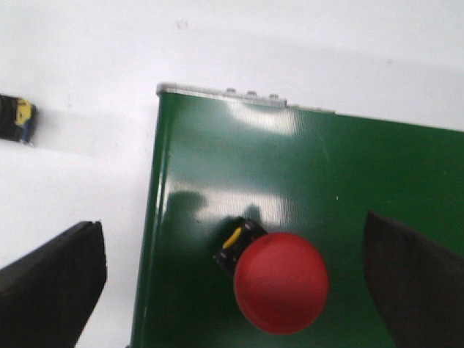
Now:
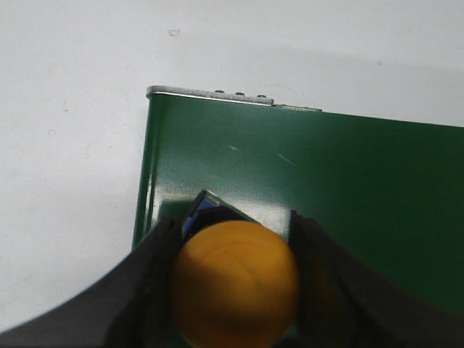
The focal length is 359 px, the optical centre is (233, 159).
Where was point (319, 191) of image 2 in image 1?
[331, 194]
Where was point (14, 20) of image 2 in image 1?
[16, 10]
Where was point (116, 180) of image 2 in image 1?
[122, 177]
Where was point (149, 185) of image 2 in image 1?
[160, 184]
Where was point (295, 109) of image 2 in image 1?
[308, 111]
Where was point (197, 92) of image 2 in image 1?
[209, 91]
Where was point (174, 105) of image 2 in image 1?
[185, 104]
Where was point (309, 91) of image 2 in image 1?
[318, 90]
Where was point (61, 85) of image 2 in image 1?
[65, 79]
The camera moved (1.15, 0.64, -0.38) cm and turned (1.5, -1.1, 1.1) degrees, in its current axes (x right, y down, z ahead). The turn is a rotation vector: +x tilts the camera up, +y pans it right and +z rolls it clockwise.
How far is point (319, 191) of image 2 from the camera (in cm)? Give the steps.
Match in image 1: (331, 194)
Lens distortion: small
Corrected for the turn = (331, 194) rotated by (-1.5, 1.1, -1.1) degrees = (339, 202)
Parallax in x = 339 - 319 = 20 px
Pixels from centre = 339 - 233 = 106 px
Depth = (focal length * move right - pixels from centre * move ahead) / parallax = (359 * 1.15 - 106 * (-0.38)) / 20 = (412.85 - (-40.28)) / 20 = 453.13 / 20 = 22.7 cm
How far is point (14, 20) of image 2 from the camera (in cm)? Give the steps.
Match in image 1: (16, 10)
Lens distortion: small
Corrected for the turn = (16, 10) rotated by (-1.5, 1.1, -1.1) degrees = (25, 27)
Parallax in x = 25 - 14 = 11 px
Pixels from centre = 25 - 233 = -208 px
Depth = (focal length * move right - pixels from centre * move ahead) / parallax = (359 * 1.15 - (-208) * (-0.38)) / 11 = (412.85 - 79.04) / 11 = 333.81 / 11 = 30.3 cm
